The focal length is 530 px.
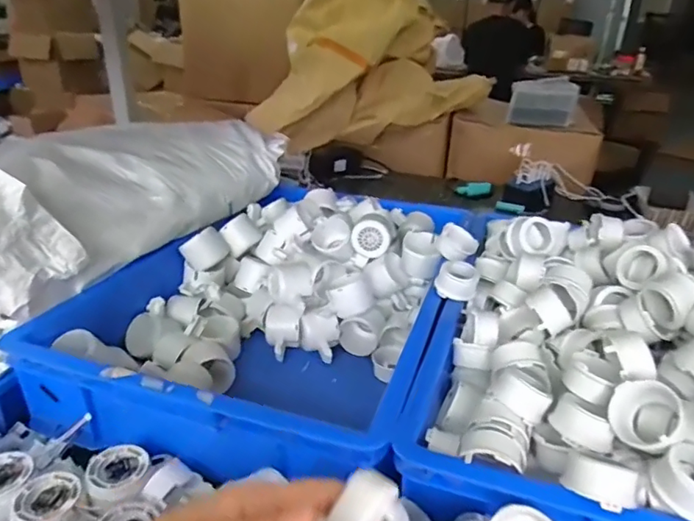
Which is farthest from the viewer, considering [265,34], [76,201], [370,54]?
[265,34]

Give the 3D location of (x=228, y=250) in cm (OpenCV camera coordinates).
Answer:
(-17.7, -1.5, 80.0)

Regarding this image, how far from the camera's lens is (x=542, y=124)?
167.1 centimetres

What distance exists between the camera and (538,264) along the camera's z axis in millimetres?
603

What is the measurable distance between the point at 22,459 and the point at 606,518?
51.2 centimetres

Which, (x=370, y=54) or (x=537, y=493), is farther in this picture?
(x=370, y=54)

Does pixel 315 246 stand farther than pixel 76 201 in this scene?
Yes

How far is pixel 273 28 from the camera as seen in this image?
1.673m

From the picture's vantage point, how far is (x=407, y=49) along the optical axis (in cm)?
164.6

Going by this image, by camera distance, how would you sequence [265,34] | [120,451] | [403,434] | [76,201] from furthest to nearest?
1. [265,34]
2. [76,201]
3. [120,451]
4. [403,434]

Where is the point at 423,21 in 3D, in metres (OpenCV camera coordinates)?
(0.243, -0.753, 1.683)

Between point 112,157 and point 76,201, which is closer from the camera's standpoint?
point 76,201

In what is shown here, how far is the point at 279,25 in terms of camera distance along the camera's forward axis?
1.664m

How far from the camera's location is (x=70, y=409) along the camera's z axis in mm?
569

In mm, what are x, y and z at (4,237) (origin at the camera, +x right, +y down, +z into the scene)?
(-358, -24, 564)

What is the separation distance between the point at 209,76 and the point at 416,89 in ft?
2.151

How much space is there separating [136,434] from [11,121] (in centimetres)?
136.0

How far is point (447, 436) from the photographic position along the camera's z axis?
470mm

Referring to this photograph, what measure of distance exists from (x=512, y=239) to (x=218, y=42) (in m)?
1.382

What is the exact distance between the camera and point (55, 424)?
0.585m

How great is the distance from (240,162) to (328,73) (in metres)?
0.569

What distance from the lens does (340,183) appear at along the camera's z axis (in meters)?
1.379

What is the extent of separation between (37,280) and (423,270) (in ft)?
1.580
